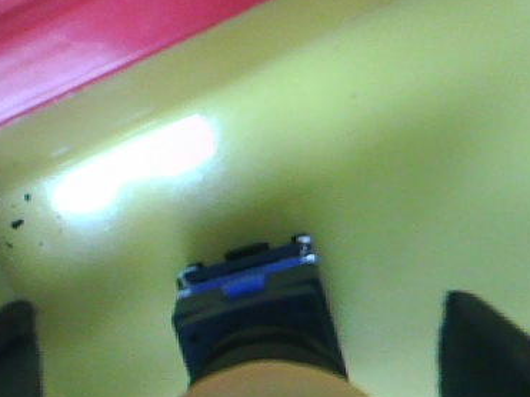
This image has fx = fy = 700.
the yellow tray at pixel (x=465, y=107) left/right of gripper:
right
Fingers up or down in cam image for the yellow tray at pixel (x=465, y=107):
up
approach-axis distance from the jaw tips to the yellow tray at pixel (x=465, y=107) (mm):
59
